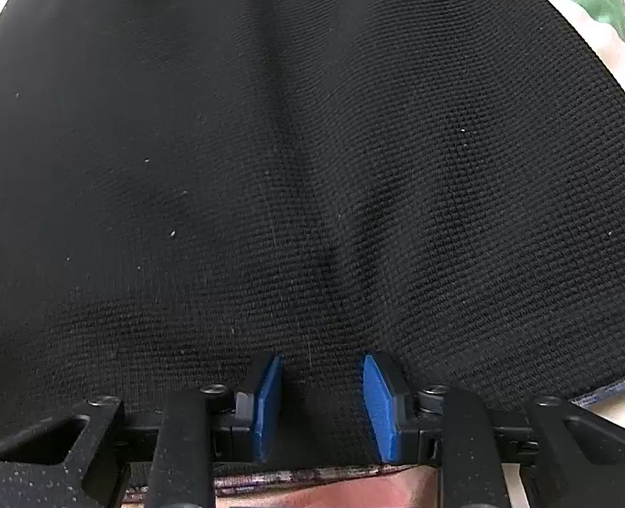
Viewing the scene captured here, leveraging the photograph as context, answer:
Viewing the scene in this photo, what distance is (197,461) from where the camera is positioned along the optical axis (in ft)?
0.234

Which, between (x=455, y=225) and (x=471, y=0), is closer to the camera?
(x=455, y=225)

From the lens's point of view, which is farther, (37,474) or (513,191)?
(513,191)

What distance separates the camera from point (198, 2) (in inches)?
9.51

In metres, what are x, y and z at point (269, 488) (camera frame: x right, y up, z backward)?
(-0.012, -0.063, -0.128)

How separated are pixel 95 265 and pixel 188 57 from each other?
10.7 centimetres

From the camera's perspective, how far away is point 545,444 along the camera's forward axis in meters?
0.075

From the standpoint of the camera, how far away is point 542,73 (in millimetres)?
170

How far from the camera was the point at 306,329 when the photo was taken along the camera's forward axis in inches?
6.49

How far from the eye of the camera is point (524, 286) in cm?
15.0

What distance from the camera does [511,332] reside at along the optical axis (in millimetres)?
147

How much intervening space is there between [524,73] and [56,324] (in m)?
0.200

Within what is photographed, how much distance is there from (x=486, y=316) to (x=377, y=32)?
127 millimetres

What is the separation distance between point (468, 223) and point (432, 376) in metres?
0.051

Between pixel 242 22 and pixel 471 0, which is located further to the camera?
pixel 242 22

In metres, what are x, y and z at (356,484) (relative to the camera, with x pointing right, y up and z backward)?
(0.011, -0.062, -0.129)

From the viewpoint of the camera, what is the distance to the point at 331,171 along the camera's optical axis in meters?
0.182

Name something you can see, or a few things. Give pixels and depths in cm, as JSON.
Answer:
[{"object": "black garment", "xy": [284, 110], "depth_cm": 19.7}]
